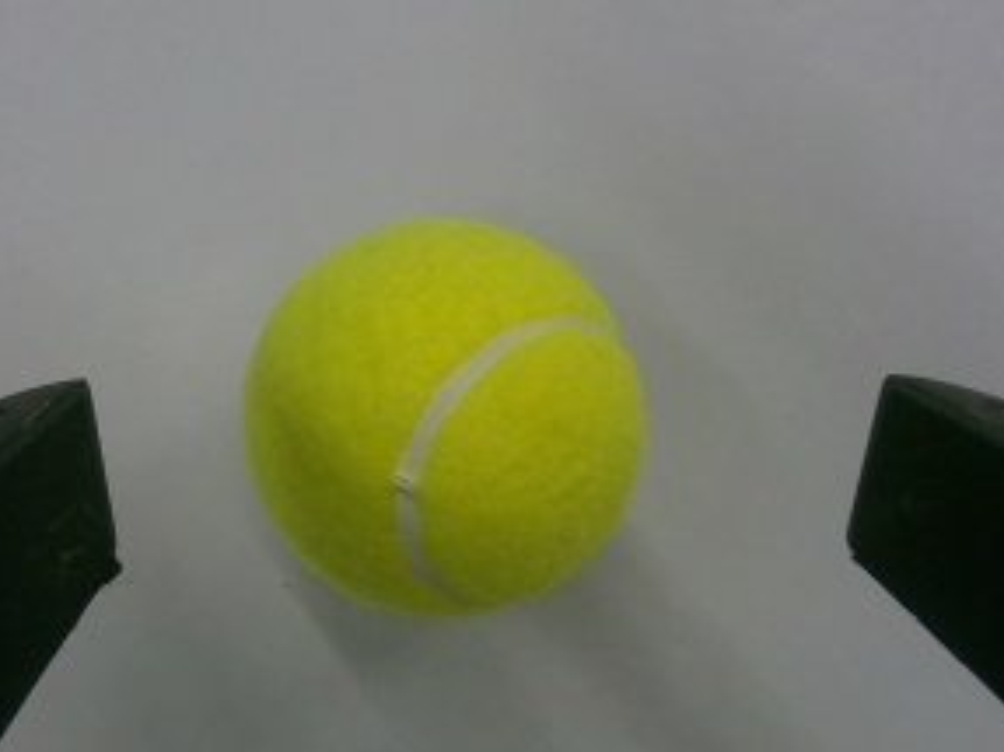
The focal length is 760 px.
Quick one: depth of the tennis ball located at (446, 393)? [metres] Close to 0.100 m.
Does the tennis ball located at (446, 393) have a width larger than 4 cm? Yep
